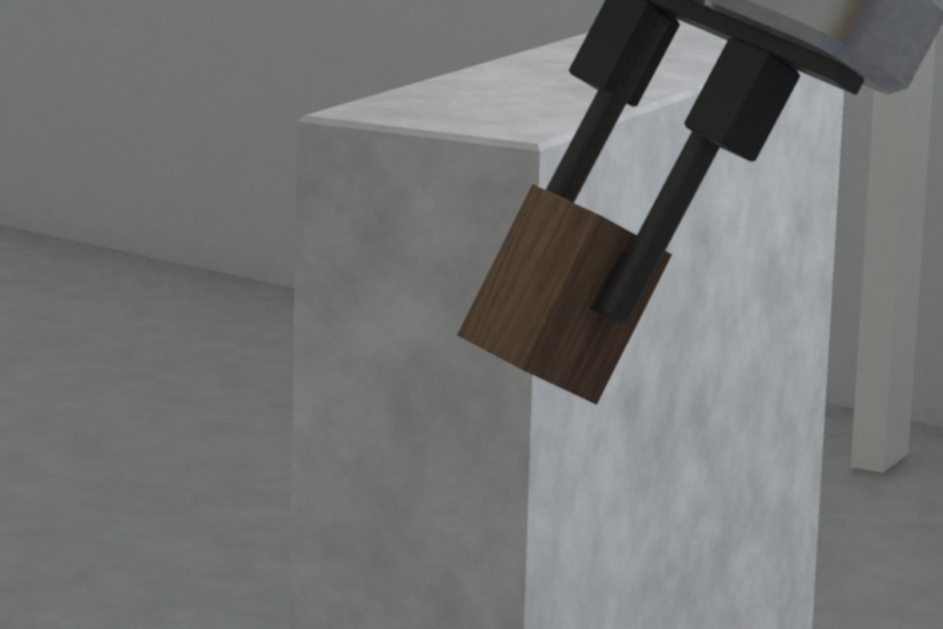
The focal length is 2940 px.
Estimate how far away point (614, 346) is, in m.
1.00
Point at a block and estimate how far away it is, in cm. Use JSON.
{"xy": [555, 296], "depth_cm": 97.2}
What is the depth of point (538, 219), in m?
0.99
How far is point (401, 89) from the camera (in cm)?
214.3
